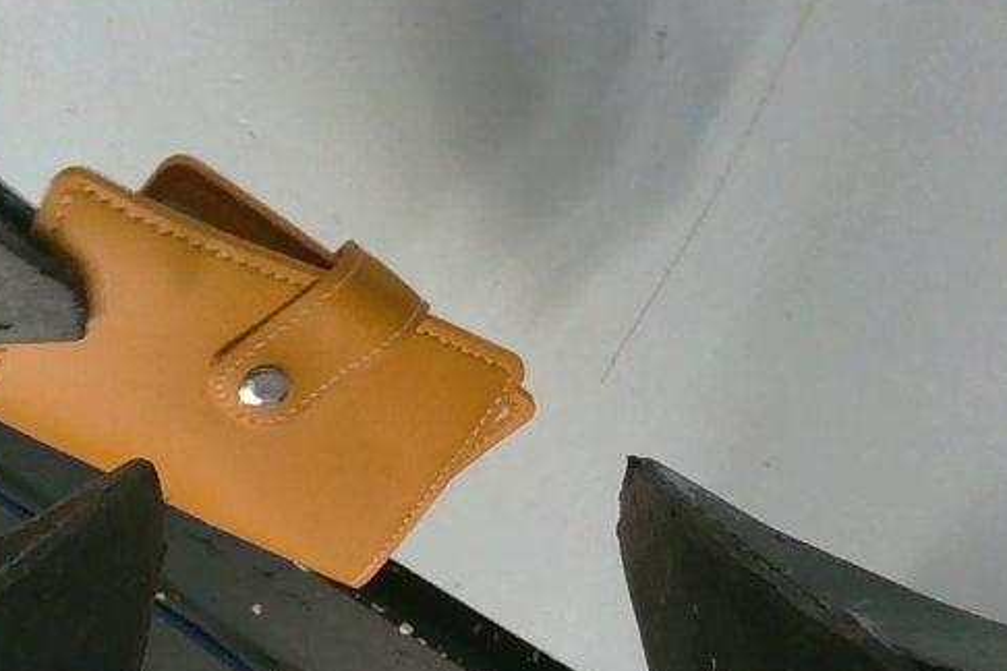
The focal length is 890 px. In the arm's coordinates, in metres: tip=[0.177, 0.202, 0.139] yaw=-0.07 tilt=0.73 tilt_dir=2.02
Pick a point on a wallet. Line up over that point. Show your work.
Wallet: at (212, 431)
Spot straight below the gripper: (486, 397)
Offset right in the picture ≈ -0.051 m
Offset up in the picture ≈ -0.006 m
Picture right, in the arm's axes = (cos(yaw), sin(yaw)) = (cos(-0.07), sin(-0.07)) = (0.998, -0.070)
Picture up, in the arm's axes = (-sin(yaw), cos(yaw)) = (0.070, 0.998)
Move = offset right · picture right + offset up · picture up = -0.051 · (0.998, -0.070) + (-0.006) · (0.070, 0.998) = (-0.051, -0.002) m
New position = tip + move = (0.177, 0.202) + (-0.051, -0.002) = (0.126, 0.200) m
Distance to move = √((-0.051)² + (-0.002)²) = 0.051 m
Lined up to begin with (within 0.02 m)? 0.051 ≥ 0.02, so no
